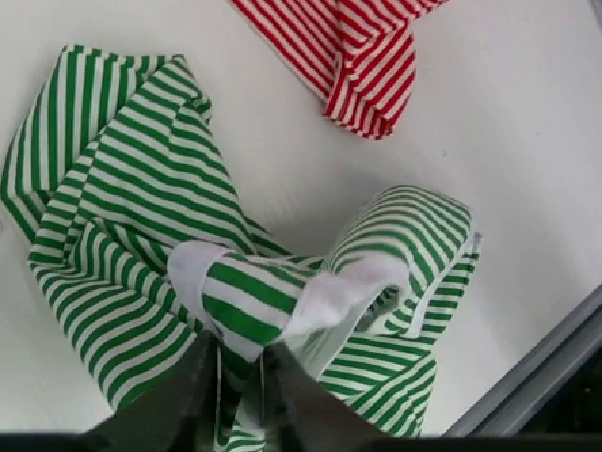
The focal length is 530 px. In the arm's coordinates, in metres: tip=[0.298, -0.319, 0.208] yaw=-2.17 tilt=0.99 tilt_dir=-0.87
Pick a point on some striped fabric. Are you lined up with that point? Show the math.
Striped fabric: pixel (336, 7)
Going straight down, the gripper lands at: (154, 330)
Gap right in the image ~ 0.142 m
Gap up in the image ~ 0.234 m
Image right, in the arm's axes = (cos(yaw), sin(yaw)) = (cos(-2.17), sin(-2.17)) = (-0.564, -0.826)
Image up, in the arm's axes = (-sin(yaw), cos(yaw)) = (0.826, -0.564)
Move = gap right * image right + gap up * image up = 0.142 * (-0.564, -0.826) + 0.234 * (0.826, -0.564) = (0.113, -0.249) m
New position = tip + move = (0.298, -0.319) + (0.113, -0.249) = (0.411, -0.568) m
Distance to move = sqrt(0.113**2 + (-0.249)**2) = 0.273 m
Lined up (within 0.02 m)? 0.273 >= 0.02, so no
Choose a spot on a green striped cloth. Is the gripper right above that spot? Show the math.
Green striped cloth: pixel (147, 257)
Going straight down, the gripper lands at: (154, 330)
Gap right in the image ~ 0.003 m
Gap up in the image ~ 0.040 m
Image right, in the arm's axes = (cos(yaw), sin(yaw)) = (cos(-2.17), sin(-2.17)) = (-0.564, -0.826)
Image up, in the arm's axes = (-sin(yaw), cos(yaw)) = (0.826, -0.564)
Move = gap right * image right + gap up * image up = 0.003 * (-0.564, -0.826) + 0.040 * (0.826, -0.564) = (0.031, -0.025) m
New position = tip + move = (0.298, -0.319) + (0.031, -0.025) = (0.329, -0.344) m
Distance to move = sqrt(0.031**2 + (-0.025)**2) = 0.040 m
Lined up (within 0.02 m)? 0.040 >= 0.02, so no
